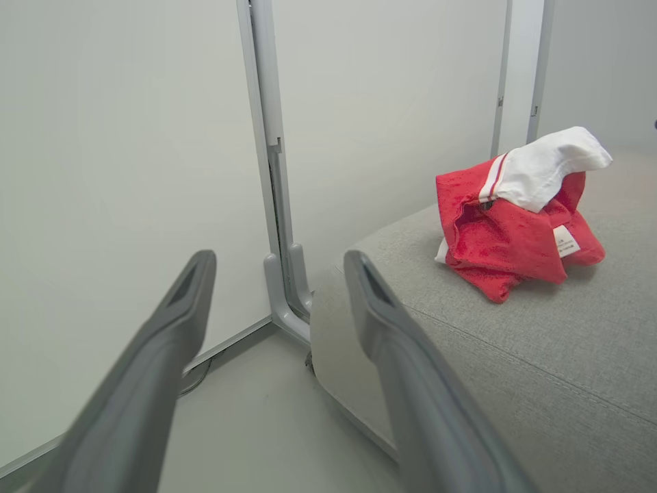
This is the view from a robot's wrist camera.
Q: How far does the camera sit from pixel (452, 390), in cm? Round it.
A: Around 6 cm
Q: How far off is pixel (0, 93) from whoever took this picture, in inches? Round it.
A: Around 15 in
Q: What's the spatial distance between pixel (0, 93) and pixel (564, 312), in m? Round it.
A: Around 0.73 m
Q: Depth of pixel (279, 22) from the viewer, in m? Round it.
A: Around 0.64 m
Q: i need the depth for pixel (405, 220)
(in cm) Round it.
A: Around 65 cm
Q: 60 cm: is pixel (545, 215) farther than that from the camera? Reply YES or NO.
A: NO
